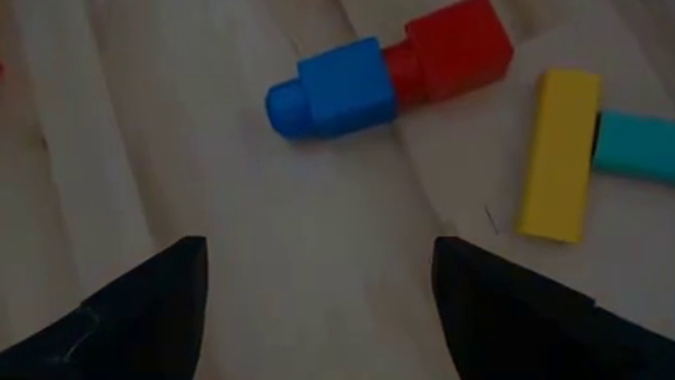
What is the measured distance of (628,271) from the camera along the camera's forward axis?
0.818 feet

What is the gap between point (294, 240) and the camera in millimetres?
270

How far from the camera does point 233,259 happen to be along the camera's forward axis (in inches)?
10.71

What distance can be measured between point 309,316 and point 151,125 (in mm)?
133

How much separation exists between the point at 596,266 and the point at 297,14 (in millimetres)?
187

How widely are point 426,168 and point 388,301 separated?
65mm

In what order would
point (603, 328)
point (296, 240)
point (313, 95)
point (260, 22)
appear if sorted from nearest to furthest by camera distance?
point (603, 328)
point (313, 95)
point (296, 240)
point (260, 22)

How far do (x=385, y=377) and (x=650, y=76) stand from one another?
18.1 centimetres

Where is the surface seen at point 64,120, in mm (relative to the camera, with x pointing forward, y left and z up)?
(299, 158, 40)

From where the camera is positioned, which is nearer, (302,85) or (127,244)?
(302,85)

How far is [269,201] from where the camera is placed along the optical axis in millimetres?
275

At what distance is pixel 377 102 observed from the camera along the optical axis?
244 mm

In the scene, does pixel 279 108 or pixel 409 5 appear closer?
pixel 279 108

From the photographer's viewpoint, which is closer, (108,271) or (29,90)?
(108,271)

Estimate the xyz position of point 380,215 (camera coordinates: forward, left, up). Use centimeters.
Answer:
(26.7, -2.0, -1.2)

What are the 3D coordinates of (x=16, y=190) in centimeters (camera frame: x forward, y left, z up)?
(29.6, 18.5, 0.0)

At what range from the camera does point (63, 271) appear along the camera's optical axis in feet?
0.929

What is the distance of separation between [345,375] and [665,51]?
207 millimetres

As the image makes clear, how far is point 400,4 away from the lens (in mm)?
284

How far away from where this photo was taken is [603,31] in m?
0.268

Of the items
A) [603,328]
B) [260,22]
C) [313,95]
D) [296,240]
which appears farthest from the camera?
[260,22]

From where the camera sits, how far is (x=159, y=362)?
74mm

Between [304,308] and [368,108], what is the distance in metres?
0.099
